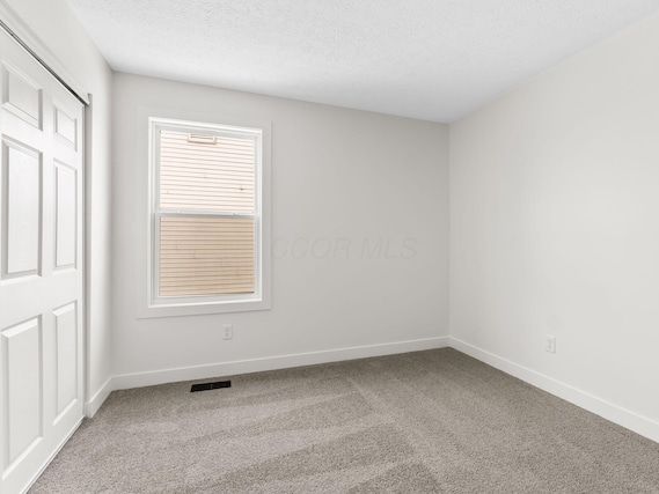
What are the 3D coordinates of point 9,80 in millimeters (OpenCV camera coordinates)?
(-1361, -712, 1495)

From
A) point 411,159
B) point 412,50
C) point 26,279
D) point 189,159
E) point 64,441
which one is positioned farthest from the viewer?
point 411,159

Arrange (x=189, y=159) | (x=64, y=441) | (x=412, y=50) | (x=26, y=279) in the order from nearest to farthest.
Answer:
(x=26, y=279)
(x=64, y=441)
(x=412, y=50)
(x=189, y=159)

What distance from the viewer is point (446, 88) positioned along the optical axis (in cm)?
287

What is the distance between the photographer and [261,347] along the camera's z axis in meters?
3.05

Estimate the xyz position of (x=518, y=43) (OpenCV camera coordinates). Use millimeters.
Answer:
(1265, -1363, 2202)

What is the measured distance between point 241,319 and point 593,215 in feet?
9.26

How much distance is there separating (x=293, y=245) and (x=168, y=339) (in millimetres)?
1295

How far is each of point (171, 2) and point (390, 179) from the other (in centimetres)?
226

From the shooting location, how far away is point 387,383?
2.74 meters

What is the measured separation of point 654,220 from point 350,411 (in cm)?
220

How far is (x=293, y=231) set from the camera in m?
3.14

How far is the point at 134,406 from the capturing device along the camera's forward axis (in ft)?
7.90

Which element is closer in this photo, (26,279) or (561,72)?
(26,279)

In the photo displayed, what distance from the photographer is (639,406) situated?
6.42 feet

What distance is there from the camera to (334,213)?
3272 millimetres

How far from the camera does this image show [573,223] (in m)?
2.36

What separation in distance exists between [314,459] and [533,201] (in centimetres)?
246

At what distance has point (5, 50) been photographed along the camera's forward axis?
1460mm

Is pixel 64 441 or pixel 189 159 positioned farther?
pixel 189 159

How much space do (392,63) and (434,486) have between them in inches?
105

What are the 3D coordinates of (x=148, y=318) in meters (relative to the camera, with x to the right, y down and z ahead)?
(-1.45, 0.58, 2.78)

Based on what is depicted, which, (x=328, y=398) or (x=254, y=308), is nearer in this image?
(x=328, y=398)
